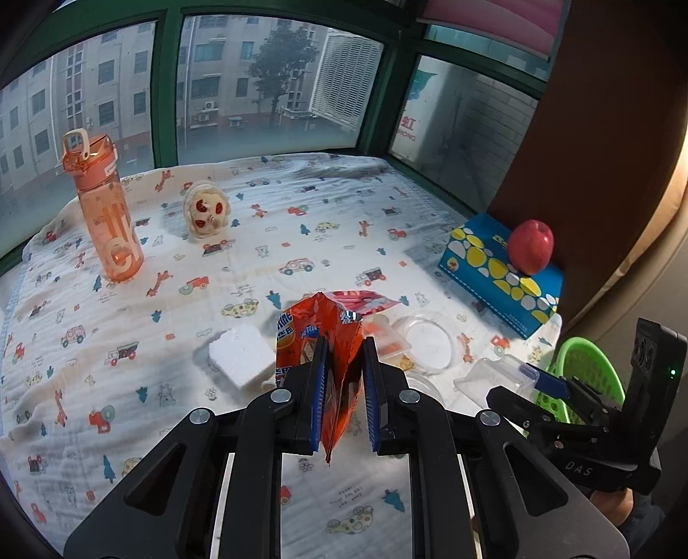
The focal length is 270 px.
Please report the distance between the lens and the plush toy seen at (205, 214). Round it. 14 inches.
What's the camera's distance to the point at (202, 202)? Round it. 14 inches.
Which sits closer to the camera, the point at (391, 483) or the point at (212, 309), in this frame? The point at (391, 483).
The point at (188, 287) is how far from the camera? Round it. 13 inches.
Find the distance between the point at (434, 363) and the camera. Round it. 13 inches.
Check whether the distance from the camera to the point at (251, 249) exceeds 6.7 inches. Yes.
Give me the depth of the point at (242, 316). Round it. 12 inches.
